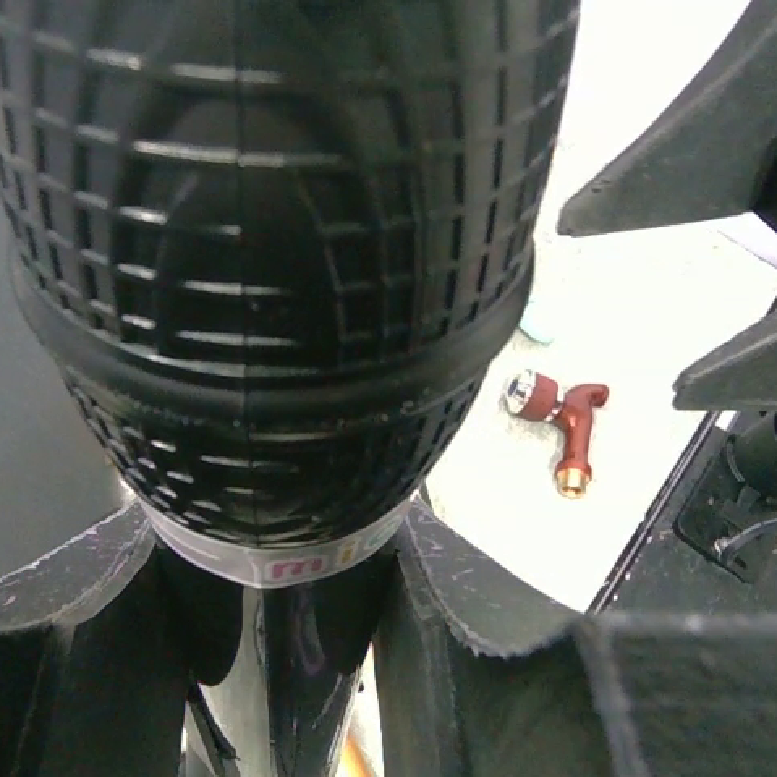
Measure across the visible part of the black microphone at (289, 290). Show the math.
Real size ≈ 5.1 cm
Endpoints: (16, 290), (528, 290)
Size in pixels = 528 - 16 = 512 px
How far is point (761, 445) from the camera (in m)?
0.532
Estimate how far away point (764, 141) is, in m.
0.244
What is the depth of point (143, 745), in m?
0.088
